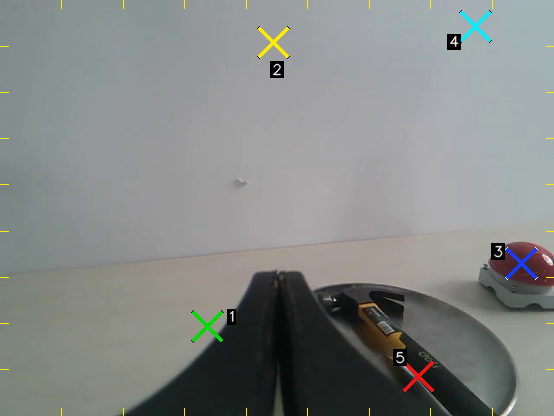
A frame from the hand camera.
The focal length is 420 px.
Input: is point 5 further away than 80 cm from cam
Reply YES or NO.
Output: NO
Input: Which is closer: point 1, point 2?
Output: Going with point 1.
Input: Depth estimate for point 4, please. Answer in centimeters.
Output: 69.9 cm from the camera.
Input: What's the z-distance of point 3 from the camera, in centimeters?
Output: Around 55.6 cm.
